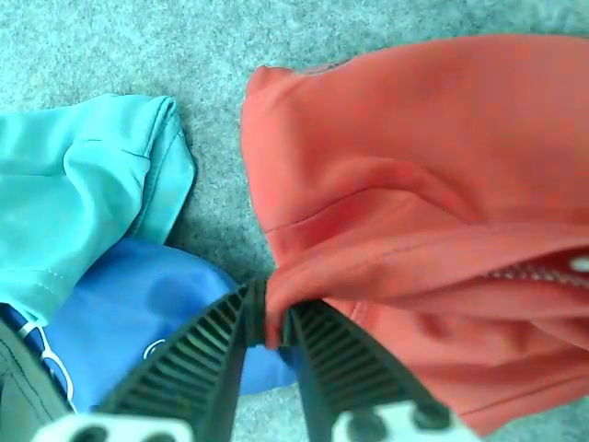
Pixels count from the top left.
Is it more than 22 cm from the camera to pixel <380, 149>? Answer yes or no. No.
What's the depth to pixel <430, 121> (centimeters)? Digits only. 17
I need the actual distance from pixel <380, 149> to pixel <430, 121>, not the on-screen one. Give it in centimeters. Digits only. 2
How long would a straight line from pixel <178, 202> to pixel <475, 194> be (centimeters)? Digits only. 14
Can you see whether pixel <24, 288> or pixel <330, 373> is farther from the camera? pixel <24, 288>
